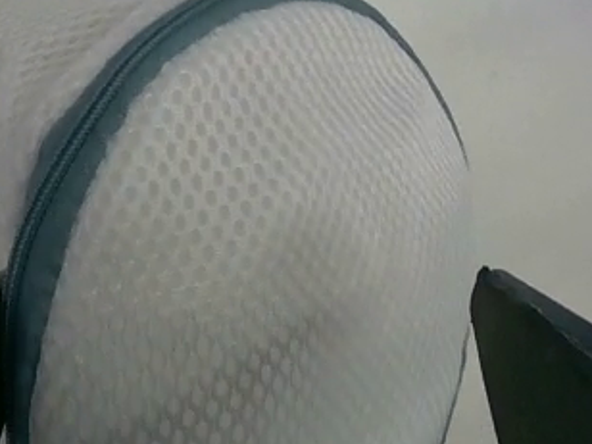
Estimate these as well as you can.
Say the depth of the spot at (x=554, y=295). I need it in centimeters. 54.4 cm
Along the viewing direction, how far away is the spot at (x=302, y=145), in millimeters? 147 mm
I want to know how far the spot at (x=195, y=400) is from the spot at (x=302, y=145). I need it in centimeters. 5.2 cm
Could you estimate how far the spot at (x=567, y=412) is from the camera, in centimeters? 10.3 cm
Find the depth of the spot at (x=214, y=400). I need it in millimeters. 137 mm
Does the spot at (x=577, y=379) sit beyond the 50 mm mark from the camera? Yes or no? Yes
